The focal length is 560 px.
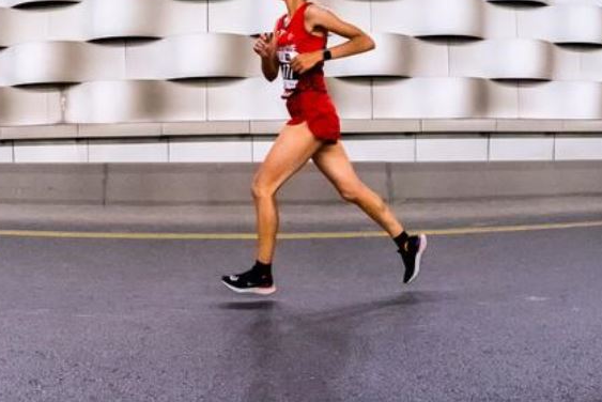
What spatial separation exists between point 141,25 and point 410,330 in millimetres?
5883

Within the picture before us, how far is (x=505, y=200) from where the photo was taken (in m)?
7.71

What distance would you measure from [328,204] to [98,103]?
3318 mm

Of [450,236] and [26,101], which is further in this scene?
[26,101]

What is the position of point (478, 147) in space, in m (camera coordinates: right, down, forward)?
(2.40, -0.76, 7.99)

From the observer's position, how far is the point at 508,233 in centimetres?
534

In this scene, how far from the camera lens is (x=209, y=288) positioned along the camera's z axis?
3.39 meters

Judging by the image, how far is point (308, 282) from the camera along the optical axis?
11.8 feet

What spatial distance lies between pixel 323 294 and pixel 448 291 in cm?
75

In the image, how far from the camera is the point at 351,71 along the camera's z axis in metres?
7.36

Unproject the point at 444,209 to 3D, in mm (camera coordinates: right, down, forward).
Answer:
(1682, 85, 6967)

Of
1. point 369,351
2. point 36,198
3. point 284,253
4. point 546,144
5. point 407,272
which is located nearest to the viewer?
point 369,351

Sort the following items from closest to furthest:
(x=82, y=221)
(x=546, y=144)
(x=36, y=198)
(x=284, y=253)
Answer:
(x=284, y=253), (x=82, y=221), (x=36, y=198), (x=546, y=144)

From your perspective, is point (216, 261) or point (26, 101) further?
point (26, 101)

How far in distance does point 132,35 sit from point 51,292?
4.86 m

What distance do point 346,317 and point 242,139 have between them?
463 centimetres

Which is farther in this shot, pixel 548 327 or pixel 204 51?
pixel 204 51

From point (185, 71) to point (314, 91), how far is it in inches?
167

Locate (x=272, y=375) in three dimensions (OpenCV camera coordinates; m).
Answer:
(-0.13, 0.67, 2.18)

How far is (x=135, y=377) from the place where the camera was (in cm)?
212

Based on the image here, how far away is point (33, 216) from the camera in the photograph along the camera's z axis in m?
5.97

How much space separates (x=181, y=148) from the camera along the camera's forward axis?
23.5ft

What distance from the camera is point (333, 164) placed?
3395mm
